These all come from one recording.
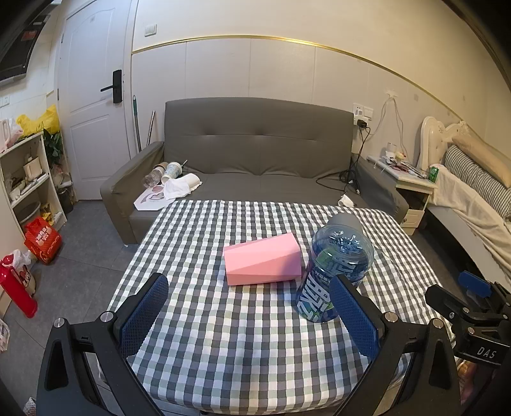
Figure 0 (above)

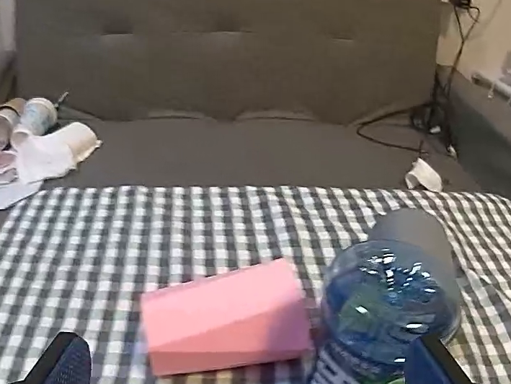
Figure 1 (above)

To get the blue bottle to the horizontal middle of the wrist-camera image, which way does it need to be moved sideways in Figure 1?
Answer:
Left
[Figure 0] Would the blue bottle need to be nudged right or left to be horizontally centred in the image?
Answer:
Left
